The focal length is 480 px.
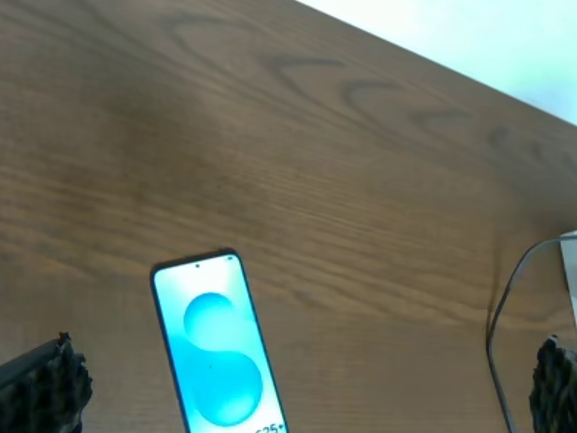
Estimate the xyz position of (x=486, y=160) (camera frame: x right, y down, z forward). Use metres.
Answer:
(0.264, -0.074, 0.619)

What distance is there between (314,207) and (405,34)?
0.920ft

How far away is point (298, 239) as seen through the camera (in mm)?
451

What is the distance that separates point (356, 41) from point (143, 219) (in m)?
0.35

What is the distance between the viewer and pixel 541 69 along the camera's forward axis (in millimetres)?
640

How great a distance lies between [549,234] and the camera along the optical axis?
2.072ft

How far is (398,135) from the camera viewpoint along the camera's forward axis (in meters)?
0.56

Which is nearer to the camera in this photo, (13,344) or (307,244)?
(13,344)

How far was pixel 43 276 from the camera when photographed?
348 millimetres

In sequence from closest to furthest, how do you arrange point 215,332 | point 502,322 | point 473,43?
point 215,332 < point 502,322 < point 473,43

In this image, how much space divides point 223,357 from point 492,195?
0.41 metres

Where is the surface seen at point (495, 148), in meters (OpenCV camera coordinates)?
(0.284, -0.093, 0.636)

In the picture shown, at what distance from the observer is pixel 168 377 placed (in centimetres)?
36.4

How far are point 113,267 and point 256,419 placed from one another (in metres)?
0.16

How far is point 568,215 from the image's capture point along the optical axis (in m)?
0.67

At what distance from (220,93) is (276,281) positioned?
0.19m

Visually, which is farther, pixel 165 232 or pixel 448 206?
pixel 448 206

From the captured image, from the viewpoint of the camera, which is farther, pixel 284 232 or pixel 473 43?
pixel 473 43

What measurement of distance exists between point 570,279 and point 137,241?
1.786 ft

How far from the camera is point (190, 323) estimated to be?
0.38 m

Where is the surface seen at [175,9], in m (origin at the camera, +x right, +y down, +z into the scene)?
(-0.111, -0.204, 0.470)

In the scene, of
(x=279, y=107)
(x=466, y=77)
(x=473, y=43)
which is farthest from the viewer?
(x=466, y=77)

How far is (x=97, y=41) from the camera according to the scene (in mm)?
423
